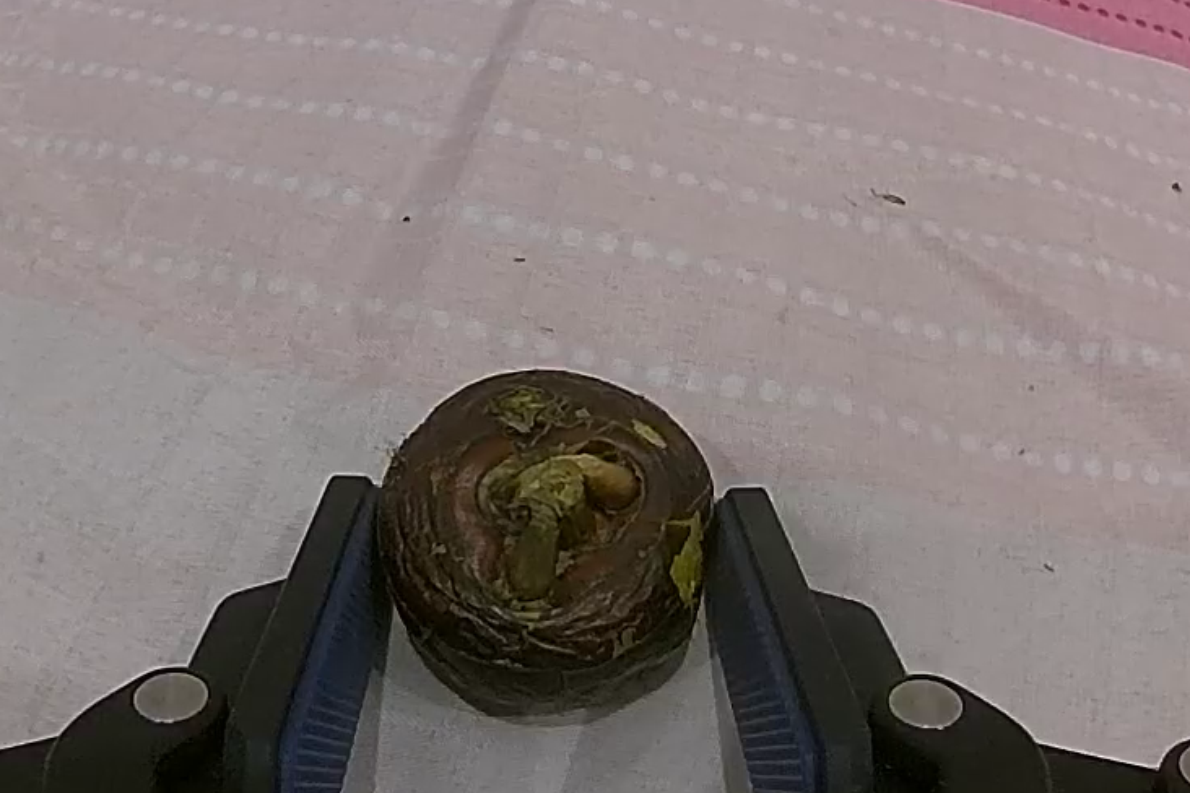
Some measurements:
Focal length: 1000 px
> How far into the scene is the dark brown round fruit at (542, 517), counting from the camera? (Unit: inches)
I'd estimate 4.2 in.
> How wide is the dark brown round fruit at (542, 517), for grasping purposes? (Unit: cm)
3.7 cm wide.
